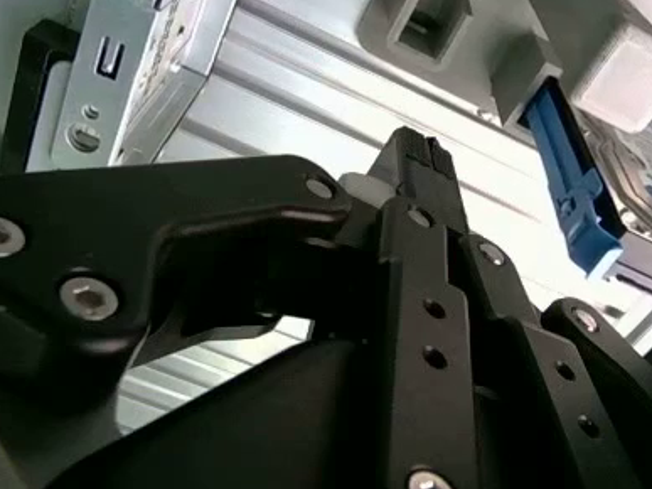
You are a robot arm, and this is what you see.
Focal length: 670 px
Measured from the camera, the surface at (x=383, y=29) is 13.2 inches away.
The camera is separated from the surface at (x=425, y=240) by 4.5 inches.
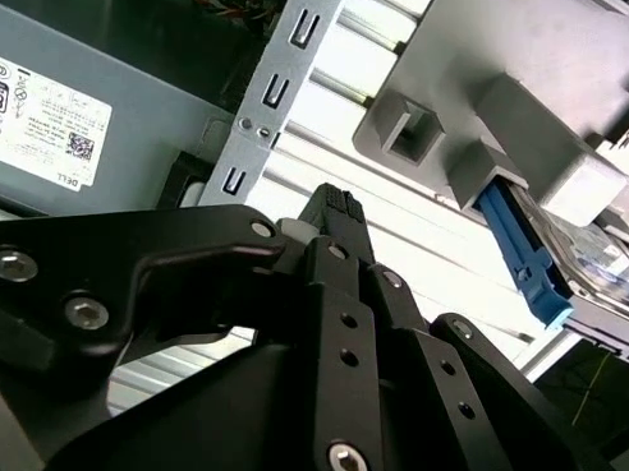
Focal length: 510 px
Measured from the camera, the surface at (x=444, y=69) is 13.2 inches away.
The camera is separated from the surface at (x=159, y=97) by 7.5 inches.
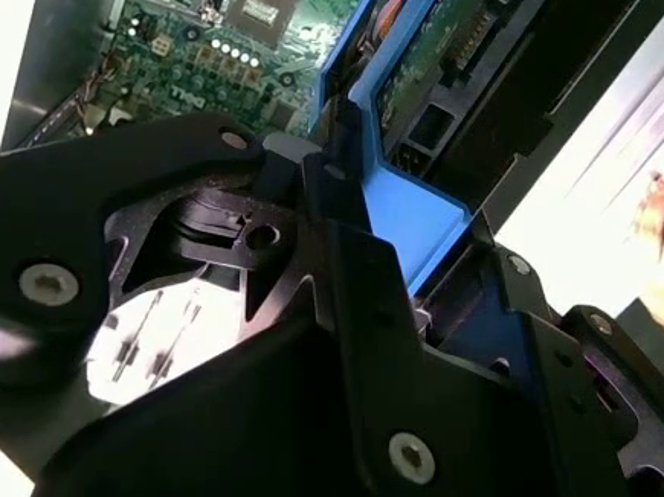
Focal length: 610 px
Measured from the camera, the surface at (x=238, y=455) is 2.6 inches away.
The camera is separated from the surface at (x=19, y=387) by 2.7 inches.
